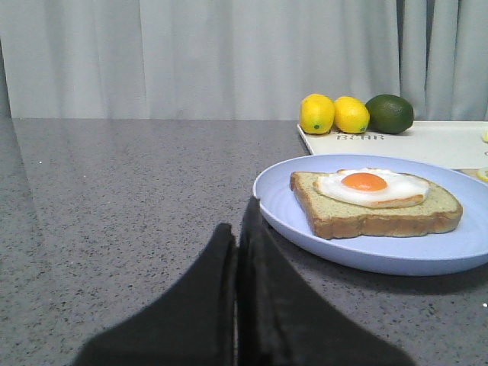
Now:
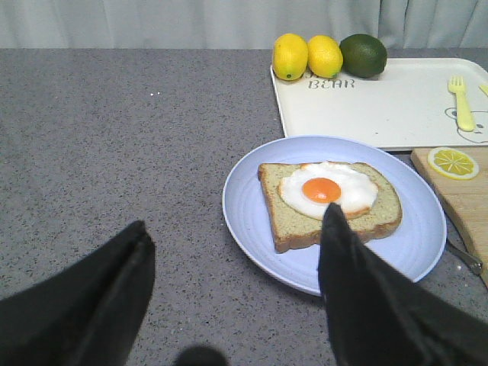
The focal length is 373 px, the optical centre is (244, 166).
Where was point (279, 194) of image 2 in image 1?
[316, 190]
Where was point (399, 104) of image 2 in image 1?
[434, 148]
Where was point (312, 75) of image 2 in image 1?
[339, 132]
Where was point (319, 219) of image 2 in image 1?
[366, 206]
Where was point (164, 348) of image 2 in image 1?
hidden
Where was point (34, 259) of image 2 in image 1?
[38, 242]
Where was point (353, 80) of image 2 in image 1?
[382, 135]
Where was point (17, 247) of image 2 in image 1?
[21, 233]
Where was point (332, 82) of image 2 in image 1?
[360, 136]
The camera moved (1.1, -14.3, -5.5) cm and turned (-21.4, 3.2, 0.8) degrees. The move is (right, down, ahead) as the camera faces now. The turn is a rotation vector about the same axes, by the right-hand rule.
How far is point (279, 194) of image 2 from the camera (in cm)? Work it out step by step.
Match in image 1: (316, 190)
Lens distortion: small
With the camera's turn undone = (316, 190) rotated by (21.4, -3.2, -0.8) degrees = (297, 46)
Parallax in y = 46 - 194 = -148 px
Pixels from centre = 46 - 166 = -120 px
Depth = (focal length × move down - pixels from centre × move ahead) / parallax = (373 × (-14.3) - (-120) × (-5.5)) / (-148) = (-5333.9 - 660) / (-148) = -5993.9 / (-148) = 40.5 cm
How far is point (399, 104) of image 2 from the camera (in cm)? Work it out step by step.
Match in image 1: (434, 148)
Lens distortion: small
With the camera's turn undone = (434, 148) rotated by (21.4, -3.2, -0.8) degrees = (423, -2)
Parallax in y = -2 - 104 = -106 px
Pixels from centre = -2 - 166 = -168 px
Depth = (focal length × move down - pixels from centre × move ahead) / parallax = (373 × (-14.3) - (-168) × (-5.5)) / (-106) = (-5333.9 - 924) / (-106) = -6257.9 / (-106) = 59.0 cm
